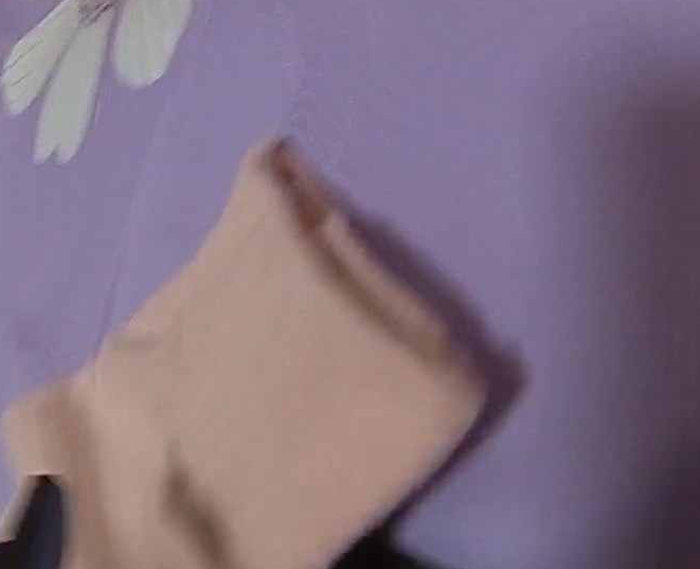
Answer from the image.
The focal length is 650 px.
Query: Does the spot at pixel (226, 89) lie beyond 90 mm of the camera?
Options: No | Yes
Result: Yes
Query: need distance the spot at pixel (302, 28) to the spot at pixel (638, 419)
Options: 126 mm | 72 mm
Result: 126 mm
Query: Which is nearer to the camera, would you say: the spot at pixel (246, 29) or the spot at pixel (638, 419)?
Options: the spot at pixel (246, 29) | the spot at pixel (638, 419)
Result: the spot at pixel (638, 419)
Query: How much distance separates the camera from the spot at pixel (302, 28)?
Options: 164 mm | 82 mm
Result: 164 mm
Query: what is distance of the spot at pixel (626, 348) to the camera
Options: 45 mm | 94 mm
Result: 94 mm
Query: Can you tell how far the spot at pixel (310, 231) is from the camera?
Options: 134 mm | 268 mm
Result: 134 mm
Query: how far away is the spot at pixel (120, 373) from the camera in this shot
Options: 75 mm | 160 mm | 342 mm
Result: 160 mm
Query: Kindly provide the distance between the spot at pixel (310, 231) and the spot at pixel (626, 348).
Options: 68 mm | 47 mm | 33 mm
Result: 68 mm
